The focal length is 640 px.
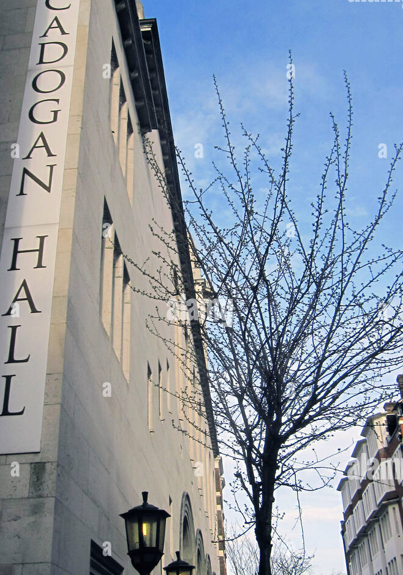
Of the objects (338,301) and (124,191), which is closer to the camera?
(338,301)

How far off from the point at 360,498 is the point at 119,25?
56755 mm

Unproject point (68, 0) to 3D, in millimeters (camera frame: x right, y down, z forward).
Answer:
(-2293, -4910, 11520)

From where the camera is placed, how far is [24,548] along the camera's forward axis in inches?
254

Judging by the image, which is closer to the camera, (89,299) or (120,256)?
(89,299)

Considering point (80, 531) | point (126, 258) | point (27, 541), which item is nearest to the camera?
point (27, 541)

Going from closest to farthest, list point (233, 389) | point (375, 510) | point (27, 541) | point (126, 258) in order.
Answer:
point (27, 541), point (233, 389), point (126, 258), point (375, 510)

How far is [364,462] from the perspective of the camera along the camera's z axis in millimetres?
58745

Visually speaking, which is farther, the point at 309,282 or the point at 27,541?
the point at 309,282

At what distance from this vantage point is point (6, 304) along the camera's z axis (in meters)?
8.14

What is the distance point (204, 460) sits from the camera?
37239 mm

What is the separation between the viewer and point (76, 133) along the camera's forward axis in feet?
32.1

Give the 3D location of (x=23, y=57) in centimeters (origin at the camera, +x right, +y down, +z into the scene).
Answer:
(-285, -367, 1065)

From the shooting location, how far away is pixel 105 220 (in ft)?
38.7

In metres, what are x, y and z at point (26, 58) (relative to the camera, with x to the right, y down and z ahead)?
(-2.81, -3.65, 10.64)

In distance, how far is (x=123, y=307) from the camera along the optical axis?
13176mm

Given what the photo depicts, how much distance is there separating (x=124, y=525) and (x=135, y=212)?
7336mm

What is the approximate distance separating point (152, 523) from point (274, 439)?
1.93 meters

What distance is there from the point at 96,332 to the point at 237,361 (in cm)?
223

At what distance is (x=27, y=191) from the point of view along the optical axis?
29.8 ft

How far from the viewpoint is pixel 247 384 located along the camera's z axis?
8.93 metres

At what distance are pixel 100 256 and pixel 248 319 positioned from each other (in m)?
3.08

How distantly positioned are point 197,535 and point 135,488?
55.0ft
